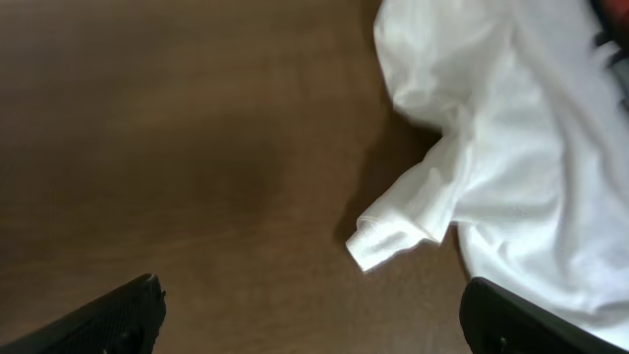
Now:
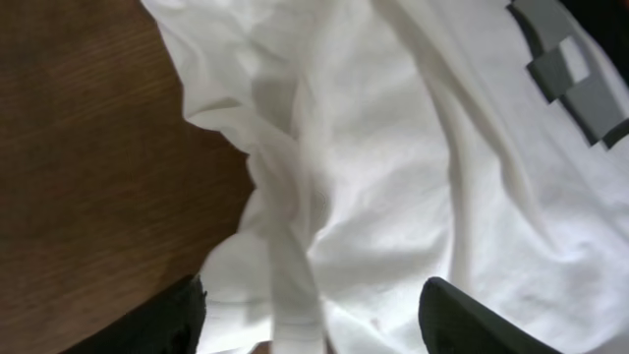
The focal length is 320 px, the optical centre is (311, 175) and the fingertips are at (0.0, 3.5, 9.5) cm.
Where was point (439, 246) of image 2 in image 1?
[553, 204]
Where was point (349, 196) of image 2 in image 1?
[495, 161]
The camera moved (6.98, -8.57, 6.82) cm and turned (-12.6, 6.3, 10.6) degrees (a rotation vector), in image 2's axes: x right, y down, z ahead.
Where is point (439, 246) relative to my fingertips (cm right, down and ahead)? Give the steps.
Same point in image 1: (553, 204)
Lens distortion: small
With the camera's turn undone = (553, 204) rotated by (12.6, -6.3, -10.6) degrees = (500, 94)
Disparity in y = 94 - 246 = -152 px
Pixels from centre = 94 - 175 = -81 px
Depth = (focal length * move down - pixels from centre * move ahead) / disparity = (320 * (-8.57) - (-81) * 6.82) / (-152) = (-2742.4 - (-552.42)) / (-152) = -2189.98 / (-152) = 14.4 cm
Right of the camera = (x - centre x) * depth / focal length = (439 - 311) * 14.4 / 320 = 5.8 cm
Down from the camera = (y - centre y) * depth / focal length = (246 - 175) * 14.4 / 320 = 3.2 cm
Offset = (right, down, depth) - fingertips = (5.8, 3.2, 14.4) - (0.0, 3.5, 9.5) = (5.8, -0.3, 4.9) cm
Would the fingertips close on that exact spot? no
